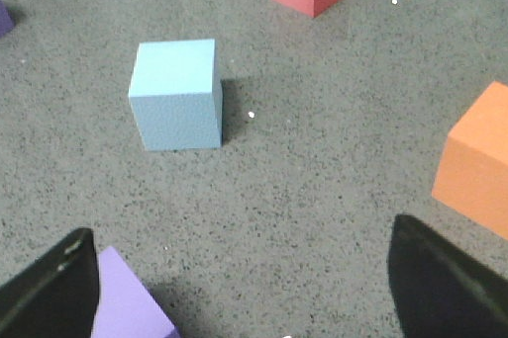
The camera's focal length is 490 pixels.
Input: How much left-right adjustment before the fingers are lined up with the blue block at (176, 86)?
Output: 4.9 centimeters to the left
Input: Can you tell me the distance from the gripper's fingers to the orange cube at (497, 171)?
Output: approx. 21.3 centimeters
Input: Forward gap along the gripper's axis between gripper tips and the blue block at (176, 86)?
Output: approx. 23.4 centimeters
